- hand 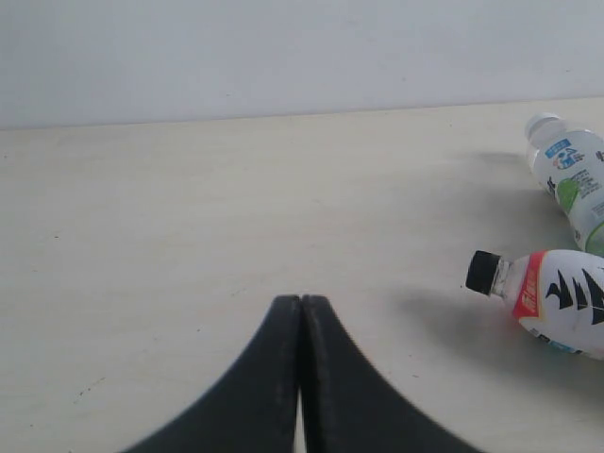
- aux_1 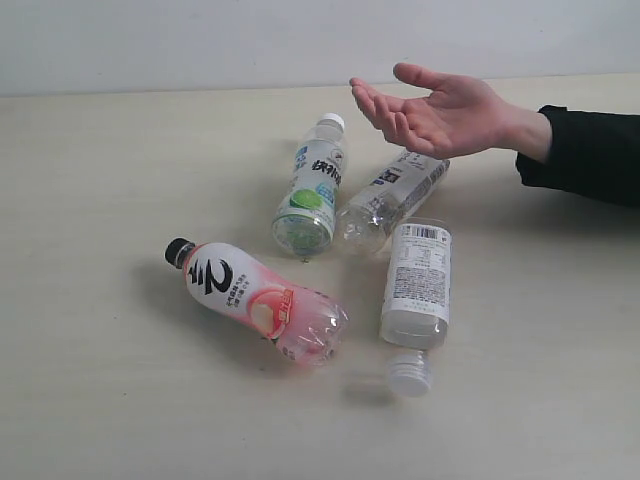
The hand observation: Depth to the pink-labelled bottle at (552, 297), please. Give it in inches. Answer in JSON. {"estimate_in": 11.3}
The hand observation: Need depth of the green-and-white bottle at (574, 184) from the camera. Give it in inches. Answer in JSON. {"estimate_in": 16.0}
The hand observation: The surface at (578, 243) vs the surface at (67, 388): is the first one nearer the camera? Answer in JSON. {"estimate": false}
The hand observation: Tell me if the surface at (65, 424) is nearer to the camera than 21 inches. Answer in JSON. {"estimate": true}
